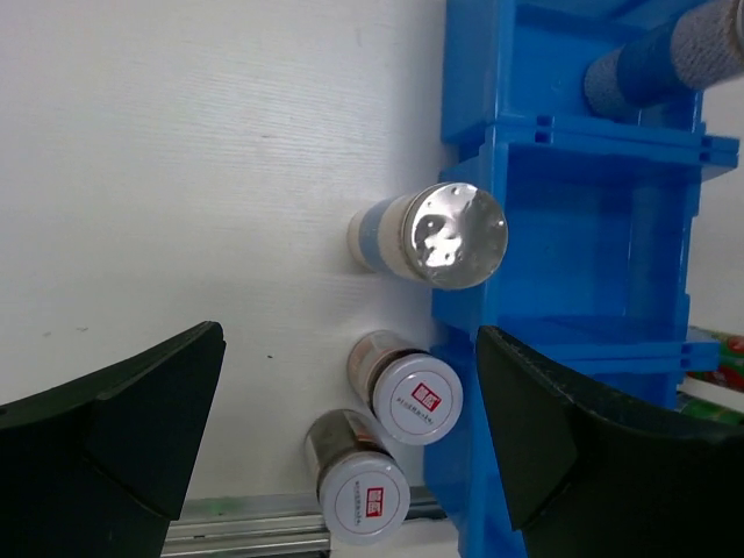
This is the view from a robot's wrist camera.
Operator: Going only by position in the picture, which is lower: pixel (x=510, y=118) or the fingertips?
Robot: the fingertips
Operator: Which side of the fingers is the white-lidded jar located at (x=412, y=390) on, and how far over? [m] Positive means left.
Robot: -0.037
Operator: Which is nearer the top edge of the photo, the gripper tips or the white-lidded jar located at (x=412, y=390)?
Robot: the gripper tips
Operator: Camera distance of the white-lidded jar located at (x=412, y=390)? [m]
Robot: 0.302
